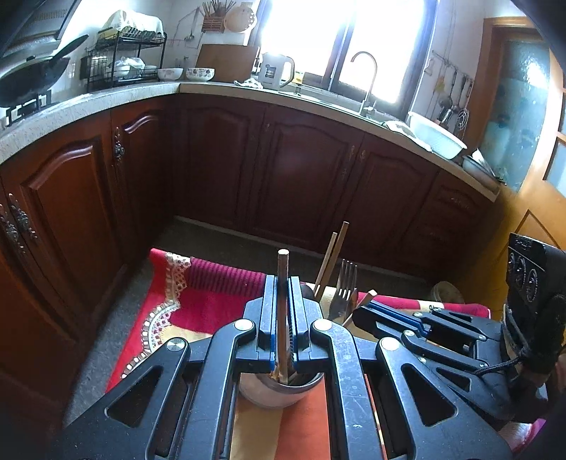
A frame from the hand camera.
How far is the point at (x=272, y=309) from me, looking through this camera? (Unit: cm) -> 8.9 centimeters
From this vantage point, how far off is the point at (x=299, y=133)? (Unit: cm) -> 81.3 centimeters
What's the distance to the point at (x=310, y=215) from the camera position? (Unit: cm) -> 104.1 centimeters
